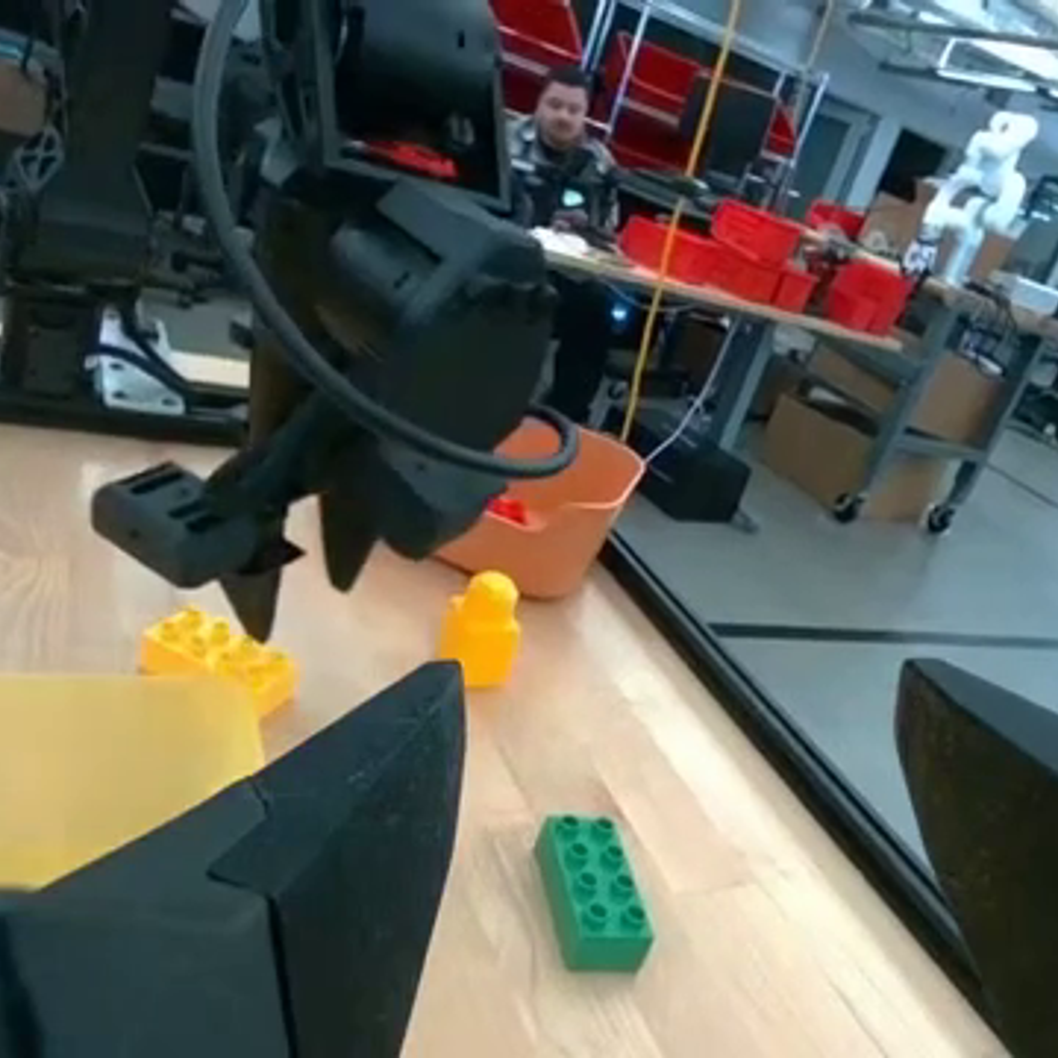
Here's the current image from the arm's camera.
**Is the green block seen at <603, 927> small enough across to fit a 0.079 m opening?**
yes

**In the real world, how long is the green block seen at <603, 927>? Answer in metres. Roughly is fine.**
approx. 0.06 m

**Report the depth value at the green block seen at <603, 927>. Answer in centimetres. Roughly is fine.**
approx. 35 cm

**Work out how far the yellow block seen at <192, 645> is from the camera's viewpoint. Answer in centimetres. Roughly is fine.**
approx. 42 cm

